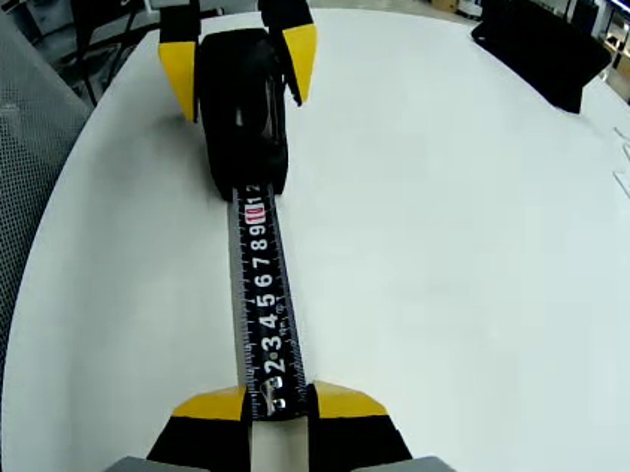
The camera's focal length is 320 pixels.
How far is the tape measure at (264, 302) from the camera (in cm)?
13.9
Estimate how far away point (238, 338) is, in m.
0.14
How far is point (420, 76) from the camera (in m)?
0.28
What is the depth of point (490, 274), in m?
0.15
